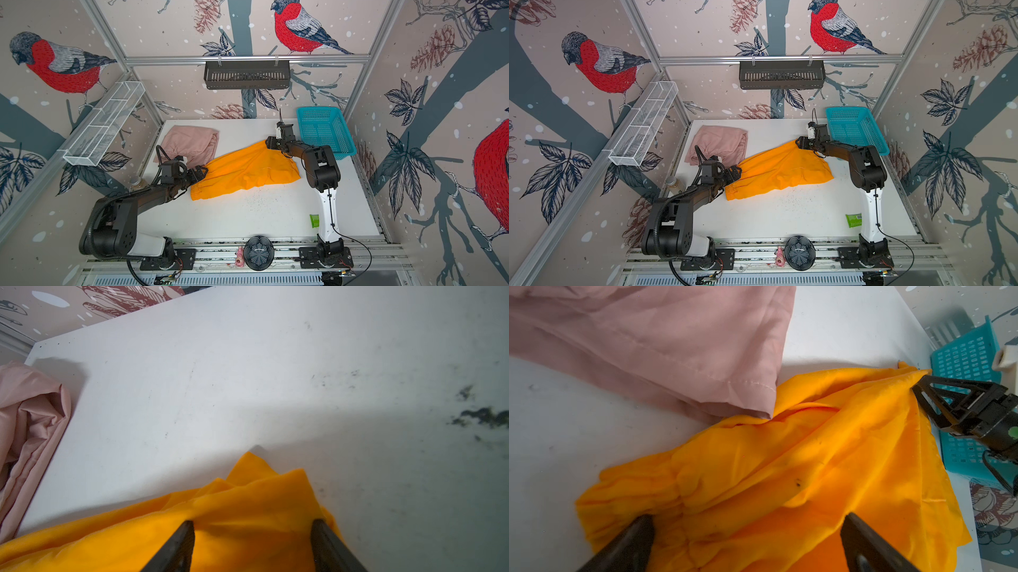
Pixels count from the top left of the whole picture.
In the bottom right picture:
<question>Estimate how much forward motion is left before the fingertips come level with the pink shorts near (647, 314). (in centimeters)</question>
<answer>about 6.3 centimeters</answer>
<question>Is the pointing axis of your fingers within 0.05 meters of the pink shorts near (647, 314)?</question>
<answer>no</answer>
